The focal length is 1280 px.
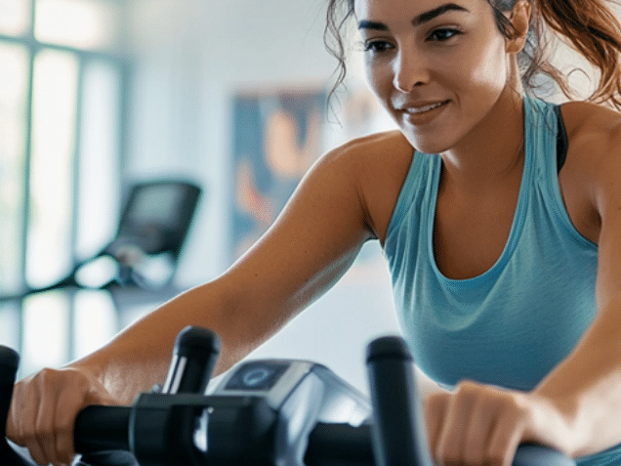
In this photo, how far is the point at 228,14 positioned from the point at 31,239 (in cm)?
160

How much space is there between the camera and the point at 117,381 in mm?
1192

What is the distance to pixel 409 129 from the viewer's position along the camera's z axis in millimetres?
1199

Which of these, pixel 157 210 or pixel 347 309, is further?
pixel 347 309

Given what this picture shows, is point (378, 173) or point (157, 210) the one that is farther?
point (157, 210)

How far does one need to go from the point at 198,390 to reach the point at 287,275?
1.47 feet

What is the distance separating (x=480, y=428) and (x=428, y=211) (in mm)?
590

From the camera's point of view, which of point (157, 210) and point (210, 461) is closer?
point (210, 461)

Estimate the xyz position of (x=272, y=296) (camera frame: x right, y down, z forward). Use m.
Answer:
(-0.04, 0.07, 1.34)

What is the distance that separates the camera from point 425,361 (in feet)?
4.37

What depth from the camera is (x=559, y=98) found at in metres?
4.92

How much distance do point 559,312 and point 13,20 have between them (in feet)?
19.4

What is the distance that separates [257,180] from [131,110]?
92cm

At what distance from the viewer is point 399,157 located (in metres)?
1.41

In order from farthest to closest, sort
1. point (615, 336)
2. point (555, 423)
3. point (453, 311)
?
point (453, 311), point (615, 336), point (555, 423)

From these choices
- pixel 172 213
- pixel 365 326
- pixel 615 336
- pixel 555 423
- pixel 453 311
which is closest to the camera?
pixel 555 423

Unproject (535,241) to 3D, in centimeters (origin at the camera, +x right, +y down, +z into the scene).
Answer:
(22, 1, 123)

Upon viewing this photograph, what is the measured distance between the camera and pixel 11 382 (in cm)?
103

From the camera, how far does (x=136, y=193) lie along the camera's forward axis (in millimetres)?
5127

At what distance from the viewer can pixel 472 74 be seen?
1.17 m

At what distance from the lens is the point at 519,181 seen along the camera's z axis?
4.23ft

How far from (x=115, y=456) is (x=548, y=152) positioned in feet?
1.72

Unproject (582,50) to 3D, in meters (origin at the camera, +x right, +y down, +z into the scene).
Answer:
(0.30, -0.20, 1.41)
